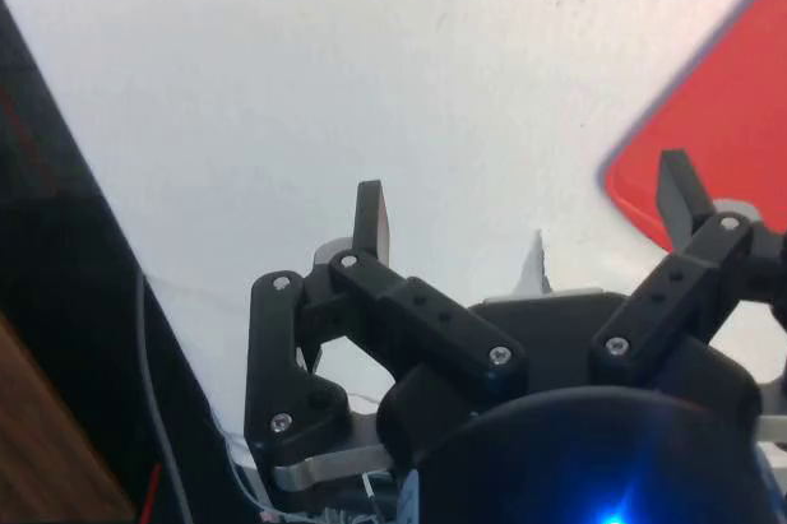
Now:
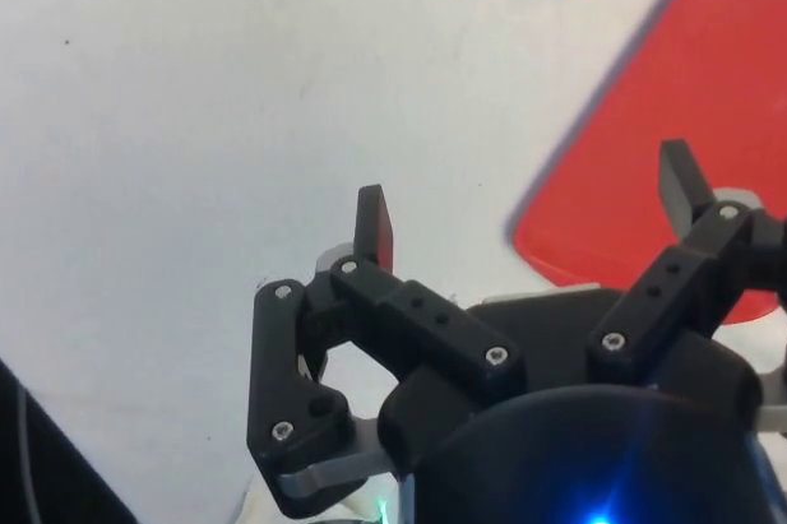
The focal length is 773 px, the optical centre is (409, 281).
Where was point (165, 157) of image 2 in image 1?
[310, 72]
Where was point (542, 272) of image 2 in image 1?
[631, 217]
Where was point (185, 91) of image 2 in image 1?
[339, 12]
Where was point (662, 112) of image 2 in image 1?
[759, 74]
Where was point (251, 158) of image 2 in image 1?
[384, 81]
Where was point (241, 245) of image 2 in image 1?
[360, 162]
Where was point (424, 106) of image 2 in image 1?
[545, 46]
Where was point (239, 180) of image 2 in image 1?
[369, 100]
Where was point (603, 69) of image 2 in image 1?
[712, 27]
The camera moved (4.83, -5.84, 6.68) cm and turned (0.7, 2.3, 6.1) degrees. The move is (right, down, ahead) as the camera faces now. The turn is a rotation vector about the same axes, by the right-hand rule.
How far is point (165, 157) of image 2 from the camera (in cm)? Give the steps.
Match in image 1: (310, 72)
Lens distortion: small
With the camera's turn undone = (310, 72) rotated by (-0.7, -2.3, -6.1) degrees = (257, 94)
Disparity in x = 257 - 165 = 92 px
Pixels from centre = 257 - 409 = -152 px
Depth = (focal length * move right - pixels from centre * move ahead) / disparity = (773 * 4.83 - (-152) * 6.68) / 92 = (3733.59 - (-1015.36)) / 92 = 4748.95 / 92 = 51.6 cm
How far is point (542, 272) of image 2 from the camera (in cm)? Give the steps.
Match in image 1: (631, 217)
Lens distortion: small
With the camera's turn undone = (631, 217) rotated by (-0.7, -2.3, -6.1) degrees = (590, 206)
Disparity in y = 206 - 272 = -66 px
Pixels from centre = 206 - 281 = -75 px
Depth = (focal length * move down - pixels from centre * move ahead) / disparity = (773 * (-5.84) - (-75) * 6.68) / (-66) = (-4514.32 - (-501)) / (-66) = -4013.32 / (-66) = 60.8 cm
